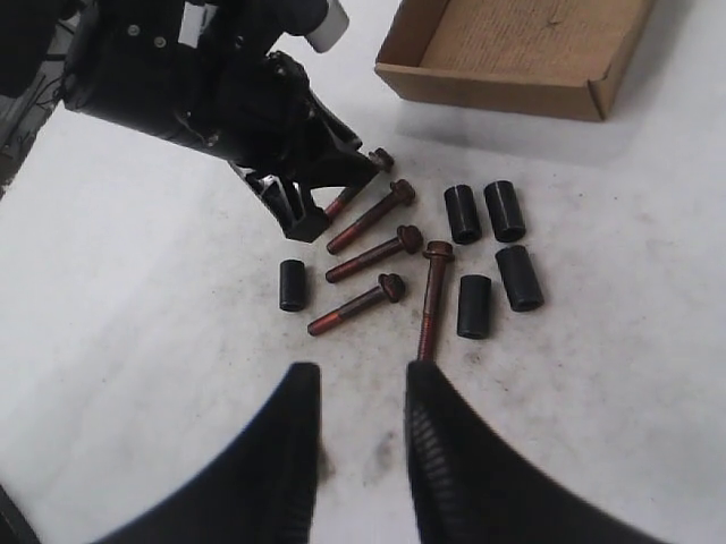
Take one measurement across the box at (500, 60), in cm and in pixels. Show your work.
Physical size ≈ 16.1 cm
Edge pixels: (377, 60), (629, 60)
Apparent size = 629 - 377 = 252 px
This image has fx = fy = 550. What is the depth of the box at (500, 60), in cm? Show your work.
Distance = focal length * physical size / apparent size = 550 * 16.1 / 252 = 35.1 cm
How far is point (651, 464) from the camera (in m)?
0.254
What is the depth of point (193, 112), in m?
0.275
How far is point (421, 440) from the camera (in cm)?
9.8
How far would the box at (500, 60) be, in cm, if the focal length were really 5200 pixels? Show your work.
Distance = focal length * physical size / apparent size = 5200 * 16.1 / 252 = 332.2 cm
